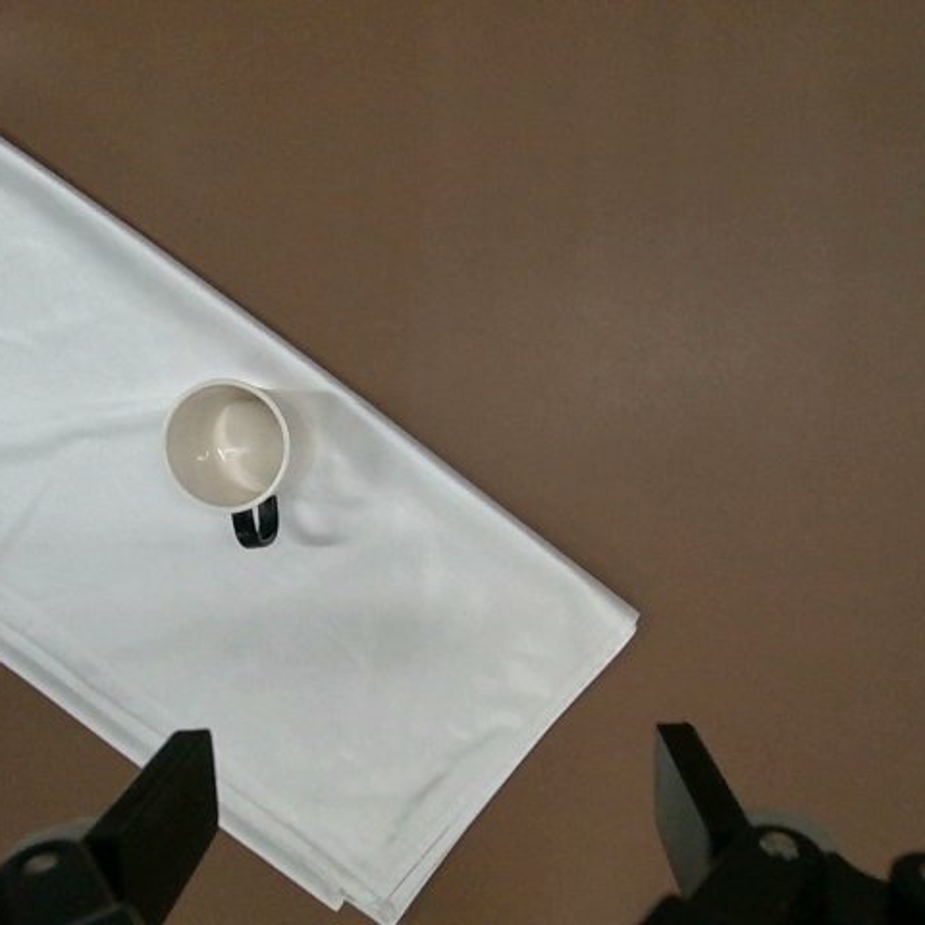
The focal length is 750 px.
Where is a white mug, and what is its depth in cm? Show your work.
Pixel: (228, 444)
Edge pixels: (165, 428), (289, 481)
Span in the image = sqrt((289 - 165)**2 + (481 - 428)**2) = 135 px
Real span ~ 8.2 cm
Depth = focal length * real span / span in the image = 750 * 8.2 / 135 = 45.6 cm
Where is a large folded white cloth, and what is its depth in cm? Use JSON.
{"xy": [58, 557], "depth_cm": 50.4}
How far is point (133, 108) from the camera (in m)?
0.479
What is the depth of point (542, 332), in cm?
46.5
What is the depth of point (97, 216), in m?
0.484
